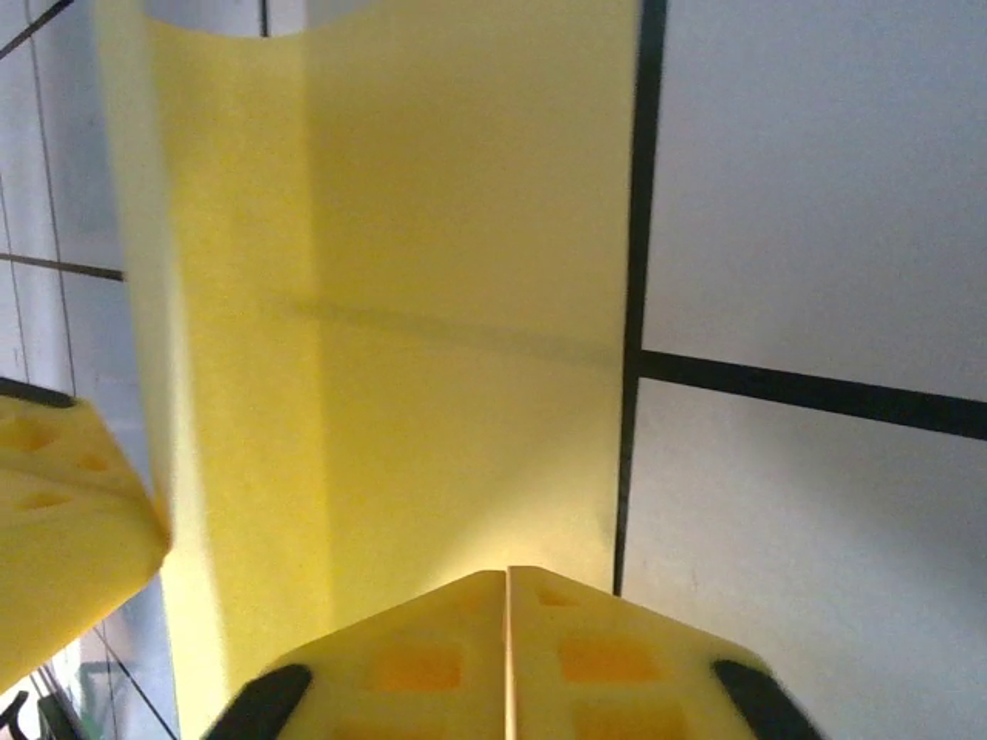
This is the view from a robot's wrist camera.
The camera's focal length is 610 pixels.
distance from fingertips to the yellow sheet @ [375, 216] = 77 millimetres.
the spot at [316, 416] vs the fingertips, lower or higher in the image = Higher.
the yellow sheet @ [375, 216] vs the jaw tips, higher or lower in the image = Higher.
